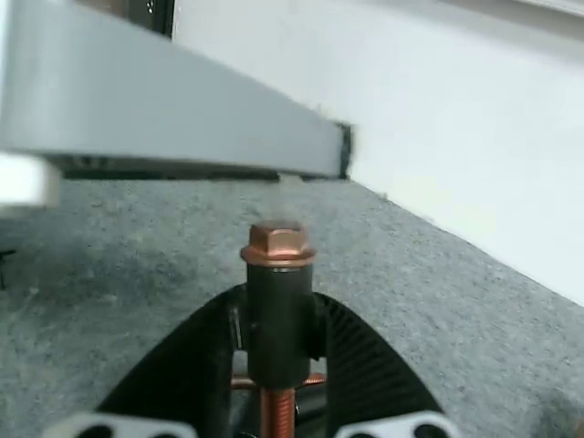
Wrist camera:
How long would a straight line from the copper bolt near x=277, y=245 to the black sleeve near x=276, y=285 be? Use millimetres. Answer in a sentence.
The 3D distance between the copper bolt near x=277, y=245 and the black sleeve near x=276, y=285 comes to 10 millimeters.
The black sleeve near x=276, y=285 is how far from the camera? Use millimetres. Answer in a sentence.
From where the picture was taken, the black sleeve near x=276, y=285 is about 104 millimeters away.
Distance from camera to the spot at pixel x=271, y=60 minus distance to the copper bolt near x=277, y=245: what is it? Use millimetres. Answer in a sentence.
The spot at pixel x=271, y=60 is farther from the camera than the copper bolt near x=277, y=245 by 457 millimeters.
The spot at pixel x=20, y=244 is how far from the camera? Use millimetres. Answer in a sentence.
The distance between the lens and the spot at pixel x=20, y=244 is 296 millimeters.
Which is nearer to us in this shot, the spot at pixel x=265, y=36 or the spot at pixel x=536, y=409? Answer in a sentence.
Of the spot at pixel x=265, y=36 and the spot at pixel x=536, y=409, the lower depth value goes to the spot at pixel x=536, y=409.
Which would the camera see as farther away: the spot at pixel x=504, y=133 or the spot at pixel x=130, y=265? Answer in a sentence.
Between the spot at pixel x=504, y=133 and the spot at pixel x=130, y=265, the object deeper in the scene is the spot at pixel x=504, y=133.
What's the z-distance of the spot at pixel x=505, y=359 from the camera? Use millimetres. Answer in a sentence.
The camera is separated from the spot at pixel x=505, y=359 by 316 millimeters.
